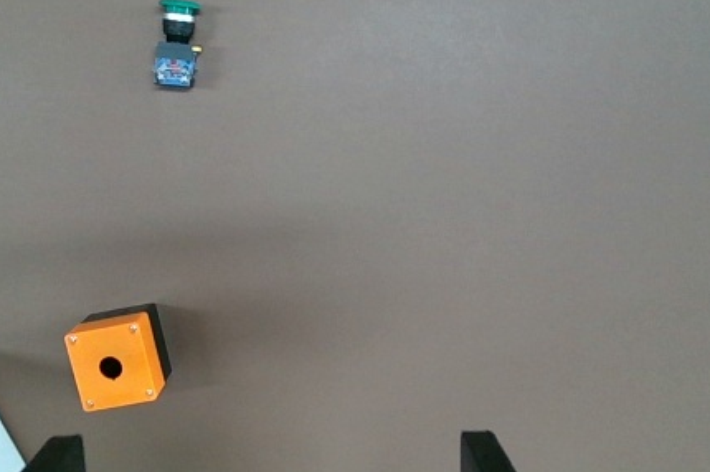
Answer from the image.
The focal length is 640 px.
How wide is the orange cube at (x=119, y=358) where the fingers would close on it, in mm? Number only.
86
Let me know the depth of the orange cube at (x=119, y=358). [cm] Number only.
59.2
